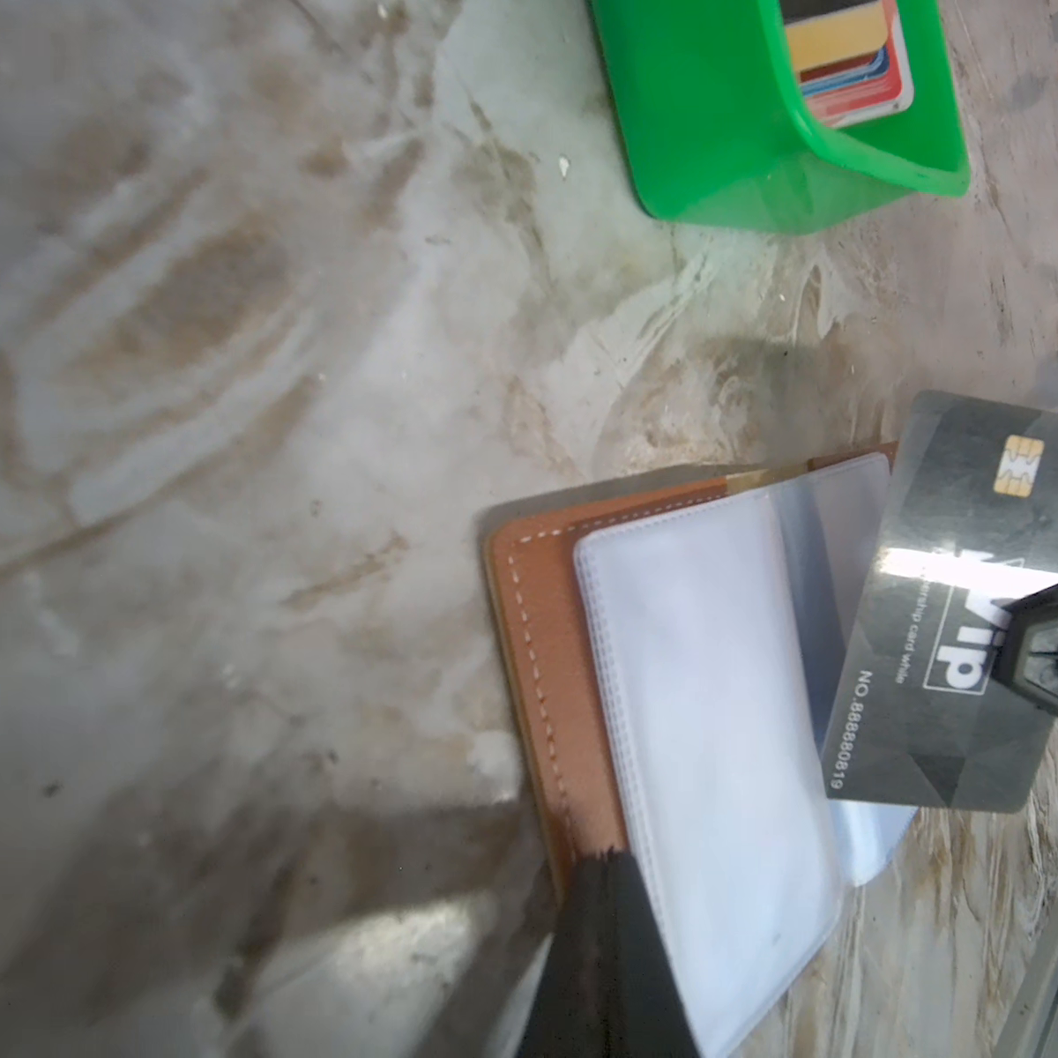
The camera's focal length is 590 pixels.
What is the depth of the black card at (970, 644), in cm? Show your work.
Real span ~ 8.5 cm
Edge pixels: (928, 806), (1032, 409)
Apparent span = sqrt((1032 - 928)**2 + (806 - 409)**2) = 410 px
Distance from the camera = focal length * real span / apparent span = 590 * 8.5 / 410 = 12.2 cm
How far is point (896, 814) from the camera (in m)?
0.160
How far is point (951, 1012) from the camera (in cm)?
19.3
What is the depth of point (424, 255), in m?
0.094
